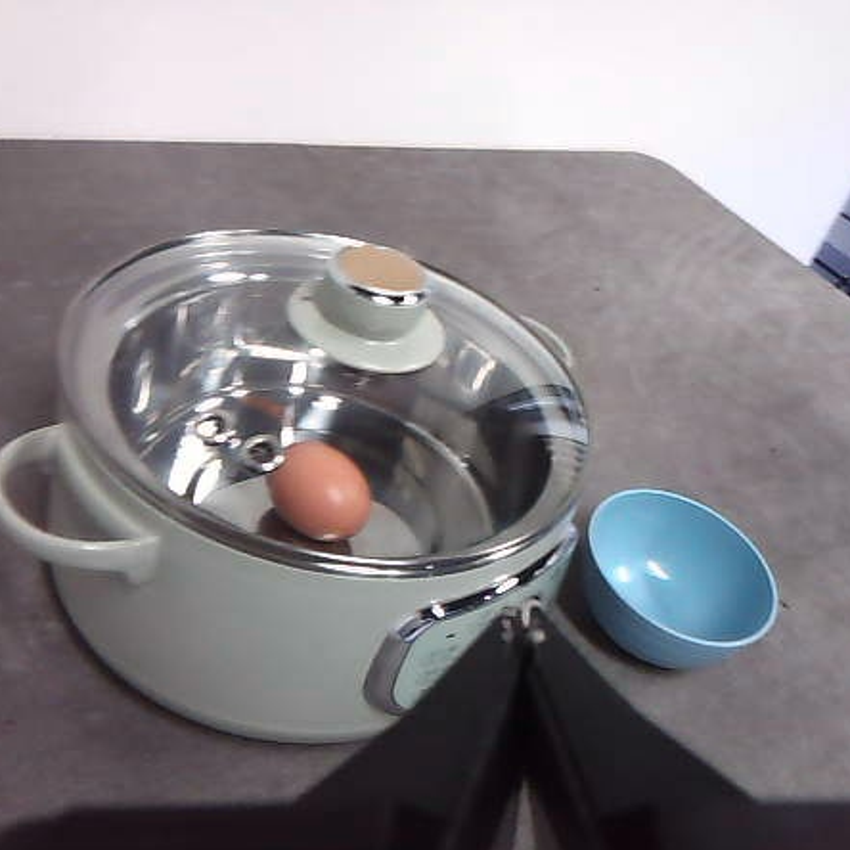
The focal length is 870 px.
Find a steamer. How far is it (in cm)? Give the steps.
Pixel: (280, 630)
Edges: (59, 367), (523, 602)
Size in pixels = sqrt((523 - 59)^2 + (602 - 367)^2) = 520 px
Physical size ≈ 20.8 cm
Depth = focal length * physical size / size in pixels = 870 * 20.8 / 520 = 34.8 cm
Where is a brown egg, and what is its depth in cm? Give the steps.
Pixel: (320, 489)
Edges: (282, 464), (365, 526)
Size in pixels = sqrt((365 - 282)^2 + (526 - 464)^2) = 104 px
Physical size ≈ 5.0 cm
Depth = focal length * physical size / size in pixels = 870 * 5.0 / 104 = 41.8 cm
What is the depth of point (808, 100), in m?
1.369
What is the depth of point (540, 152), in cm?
109.2
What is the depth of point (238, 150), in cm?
82.7
